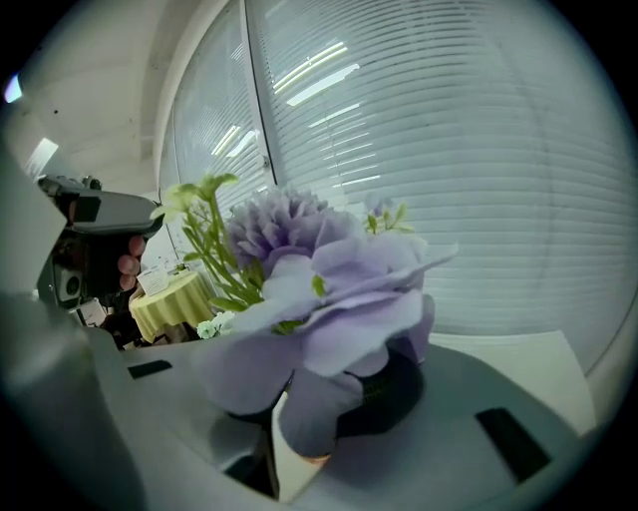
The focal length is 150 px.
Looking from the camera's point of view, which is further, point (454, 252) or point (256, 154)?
point (256, 154)

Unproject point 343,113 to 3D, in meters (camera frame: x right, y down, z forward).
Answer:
(0.049, -0.267, 0.228)

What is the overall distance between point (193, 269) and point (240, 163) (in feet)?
5.380

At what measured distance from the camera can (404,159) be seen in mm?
208

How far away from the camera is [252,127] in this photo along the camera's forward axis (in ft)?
1.097

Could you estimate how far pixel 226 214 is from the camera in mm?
552

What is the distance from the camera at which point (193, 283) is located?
3.881 feet

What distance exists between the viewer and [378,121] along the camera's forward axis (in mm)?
204

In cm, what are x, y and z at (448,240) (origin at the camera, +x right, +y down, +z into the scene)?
(22.2, -2.0, 21.0)

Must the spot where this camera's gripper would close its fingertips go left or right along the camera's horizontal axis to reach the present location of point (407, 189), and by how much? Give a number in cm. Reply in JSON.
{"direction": "right", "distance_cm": 15.9}

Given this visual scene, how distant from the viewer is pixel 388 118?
0.193 metres

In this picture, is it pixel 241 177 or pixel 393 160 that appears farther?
pixel 241 177

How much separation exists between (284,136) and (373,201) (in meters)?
0.272

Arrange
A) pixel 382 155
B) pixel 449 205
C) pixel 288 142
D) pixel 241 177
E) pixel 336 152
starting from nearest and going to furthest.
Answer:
1. pixel 449 205
2. pixel 382 155
3. pixel 336 152
4. pixel 288 142
5. pixel 241 177

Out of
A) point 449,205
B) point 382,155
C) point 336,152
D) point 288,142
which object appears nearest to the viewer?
point 449,205

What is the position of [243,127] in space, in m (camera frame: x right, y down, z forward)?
(-0.225, -0.378, 0.352)

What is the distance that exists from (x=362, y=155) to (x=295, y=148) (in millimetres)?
165

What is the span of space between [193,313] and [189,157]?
1.264m

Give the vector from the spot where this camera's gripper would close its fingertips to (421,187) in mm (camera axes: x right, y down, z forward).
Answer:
(178, -160, 103)

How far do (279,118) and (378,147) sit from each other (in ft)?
0.874

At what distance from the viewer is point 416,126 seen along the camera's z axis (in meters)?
0.175

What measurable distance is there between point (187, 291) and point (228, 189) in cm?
118.7

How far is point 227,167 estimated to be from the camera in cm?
45.7

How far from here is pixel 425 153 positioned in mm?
186

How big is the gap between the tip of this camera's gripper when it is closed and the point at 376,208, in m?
0.230

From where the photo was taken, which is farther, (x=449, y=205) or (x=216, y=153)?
(x=216, y=153)
